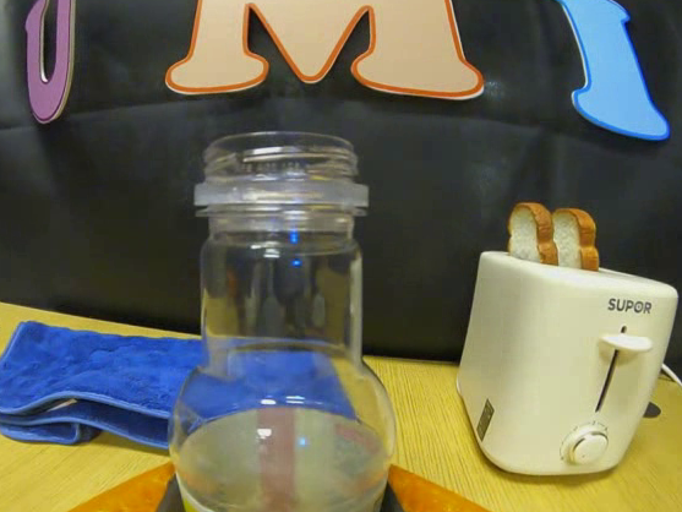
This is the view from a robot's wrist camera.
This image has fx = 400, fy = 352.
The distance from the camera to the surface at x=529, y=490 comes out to 20.1 cm.
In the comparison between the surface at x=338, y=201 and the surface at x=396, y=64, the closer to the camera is the surface at x=338, y=201.
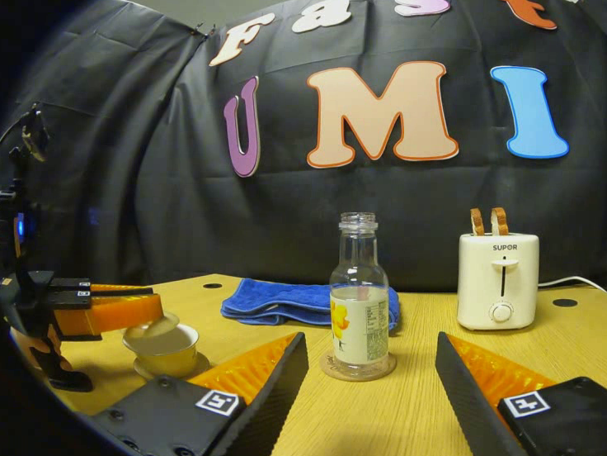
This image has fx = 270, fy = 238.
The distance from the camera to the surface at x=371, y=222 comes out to 25.2 cm.
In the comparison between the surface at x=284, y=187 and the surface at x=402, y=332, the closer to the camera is the surface at x=402, y=332.
